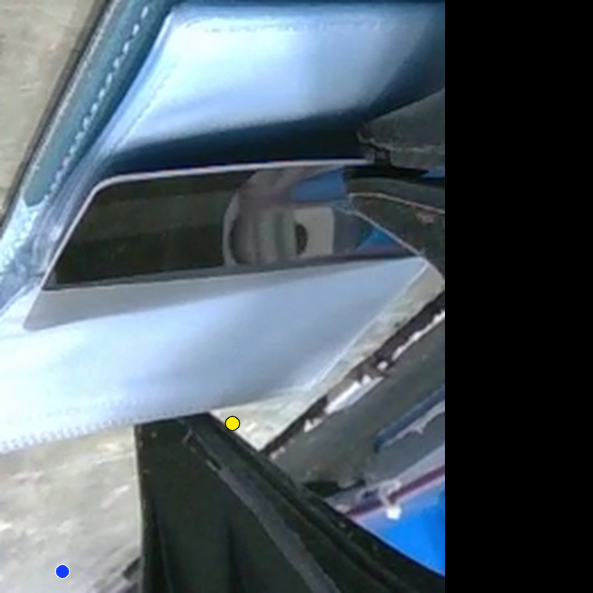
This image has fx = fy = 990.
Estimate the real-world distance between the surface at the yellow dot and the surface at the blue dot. roughly 165 millimetres
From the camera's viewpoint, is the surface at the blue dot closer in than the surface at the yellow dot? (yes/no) no
